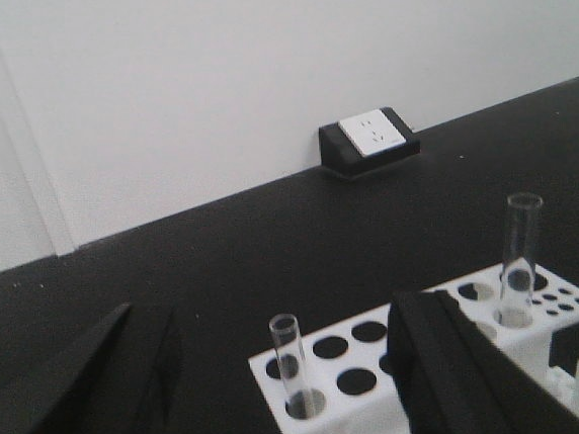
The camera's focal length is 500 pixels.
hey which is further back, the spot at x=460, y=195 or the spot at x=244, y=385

That's the spot at x=460, y=195.

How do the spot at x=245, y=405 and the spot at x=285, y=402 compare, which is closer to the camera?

Pretty sure it's the spot at x=285, y=402.

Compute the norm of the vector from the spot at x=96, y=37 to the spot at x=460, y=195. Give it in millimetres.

Roughly 530 mm.

